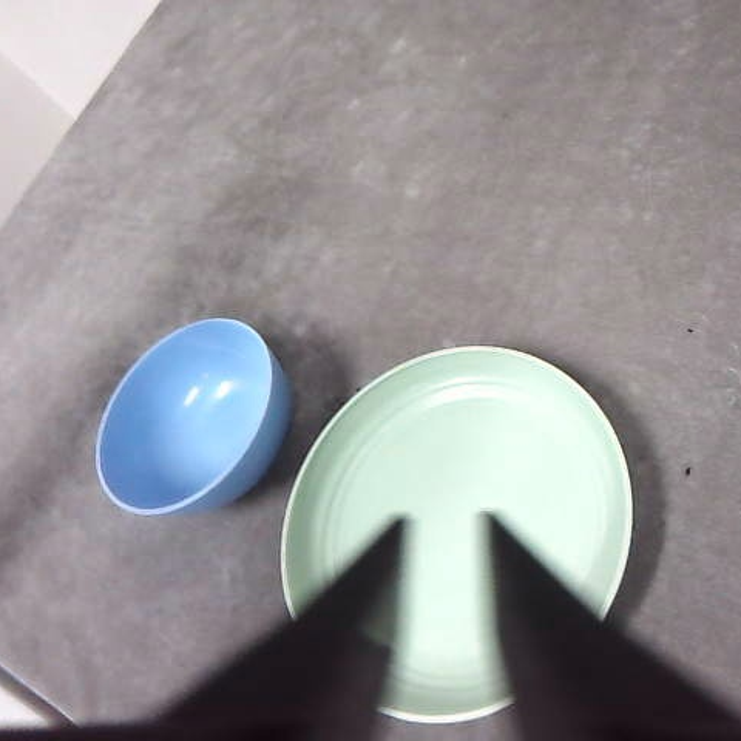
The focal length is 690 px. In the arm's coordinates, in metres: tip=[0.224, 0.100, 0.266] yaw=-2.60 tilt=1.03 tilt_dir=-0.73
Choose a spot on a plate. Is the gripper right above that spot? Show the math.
Plate: at (463, 433)
Going straight down, the gripper lands at: (686, 719)
Gap right in the picture ≈ -0.097 m
Gap up in the picture ≈ 0.155 m
Picture right, in the arm's axes = (cos(yaw), sin(yaw)) = (cos(-2.60), sin(-2.60)) = (-0.857, -0.516)
Picture up, in the arm's axes = (-sin(yaw), cos(yaw)) = (0.516, -0.857)
Move = gap right × picture right + gap up × picture up = -0.097 × (-0.857, -0.516) + 0.155 × (0.516, -0.857) = (0.163, -0.083) m
New position = tip + move = (0.224, 0.100) + (0.163, -0.083) = (0.387, 0.017) m
Distance to move = √(0.163² + (-0.083)²) = 0.183 m
Lined up (within 0.02 m)? 0.183 ≥ 0.02, so no
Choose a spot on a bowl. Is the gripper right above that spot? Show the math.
Bowl: at (195, 420)
Going straight down, the gripper lands at: (686, 719)
Gap right in the picture ≈ -0.294 m
Gap up in the picture ≈ 0.199 m
Picture right, in the arm's axes = (cos(yaw), sin(yaw)) = (cos(-2.60), sin(-2.60)) = (-0.857, -0.516)
Picture up, in the arm's axes = (-sin(yaw), cos(yaw)) = (0.516, -0.857)
Move = gap right × picture right + gap up × picture up = -0.294 × (-0.857, -0.516) + 0.199 × (0.516, -0.857) = (0.355, -0.019) m
New position = tip + move = (0.224, 0.100) + (0.355, -0.019) = (0.579, 0.081) m
Distance to move = √(0.355² + (-0.019)²) = 0.356 m
Lined up (within 0.02 m)? 0.356 ≥ 0.02, so no
